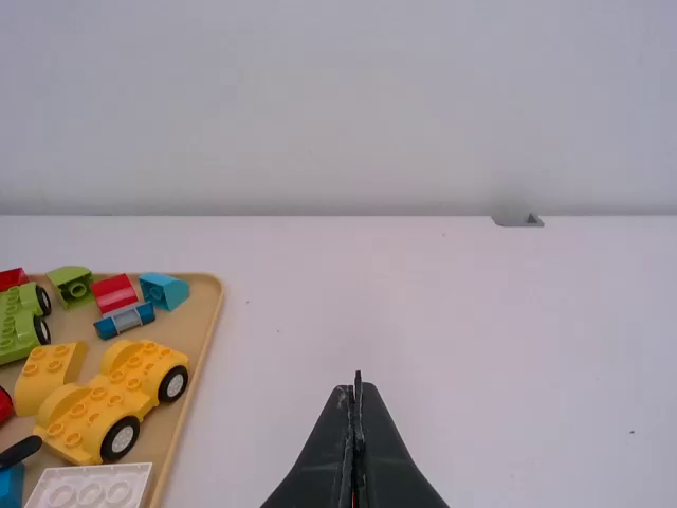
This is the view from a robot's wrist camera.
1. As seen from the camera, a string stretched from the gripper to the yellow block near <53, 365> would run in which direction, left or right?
left
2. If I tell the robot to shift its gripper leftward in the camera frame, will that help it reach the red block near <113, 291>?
yes
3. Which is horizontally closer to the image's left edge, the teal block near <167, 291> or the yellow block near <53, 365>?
the yellow block
